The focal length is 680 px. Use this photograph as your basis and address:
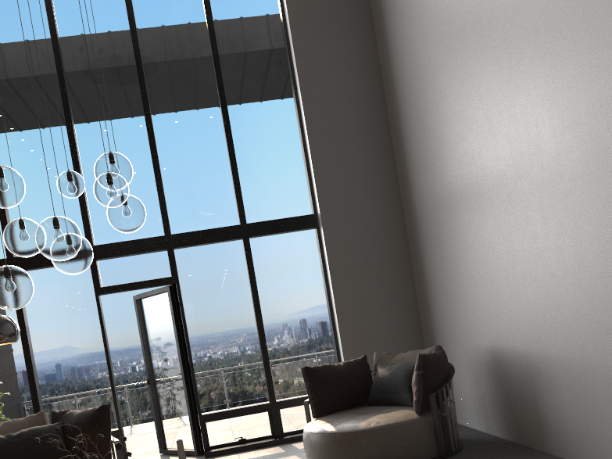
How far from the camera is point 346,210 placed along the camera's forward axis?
789 cm

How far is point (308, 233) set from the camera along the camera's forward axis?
805cm

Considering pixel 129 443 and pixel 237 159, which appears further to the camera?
pixel 129 443

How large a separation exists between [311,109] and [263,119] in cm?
59

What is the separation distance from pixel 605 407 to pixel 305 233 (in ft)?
14.3

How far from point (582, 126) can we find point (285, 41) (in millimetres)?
4670

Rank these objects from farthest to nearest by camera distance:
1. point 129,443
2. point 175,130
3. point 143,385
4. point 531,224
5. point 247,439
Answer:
point 143,385 → point 129,443 → point 175,130 → point 247,439 → point 531,224

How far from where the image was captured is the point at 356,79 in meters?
8.14

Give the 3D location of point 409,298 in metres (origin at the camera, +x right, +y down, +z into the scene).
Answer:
(1.18, 0.79, 7.83)

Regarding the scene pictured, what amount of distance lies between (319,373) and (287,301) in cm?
164

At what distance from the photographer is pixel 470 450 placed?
5610mm

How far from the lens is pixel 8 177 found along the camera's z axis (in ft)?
12.7

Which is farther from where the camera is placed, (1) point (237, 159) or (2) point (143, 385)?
(2) point (143, 385)

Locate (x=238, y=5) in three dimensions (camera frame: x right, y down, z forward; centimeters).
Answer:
(-77, -252, 836)

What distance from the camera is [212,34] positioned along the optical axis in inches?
321

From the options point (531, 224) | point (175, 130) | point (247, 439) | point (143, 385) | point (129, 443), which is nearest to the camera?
point (531, 224)

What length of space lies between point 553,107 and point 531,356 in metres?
1.84

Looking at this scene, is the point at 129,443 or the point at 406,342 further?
the point at 129,443

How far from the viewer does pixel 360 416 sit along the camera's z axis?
5783 mm

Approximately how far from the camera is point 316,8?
820cm

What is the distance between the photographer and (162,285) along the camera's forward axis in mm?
7620

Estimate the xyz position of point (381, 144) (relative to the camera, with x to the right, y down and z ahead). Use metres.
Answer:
(0.85, -0.94, 8.06)

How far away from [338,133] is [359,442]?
3.84 meters
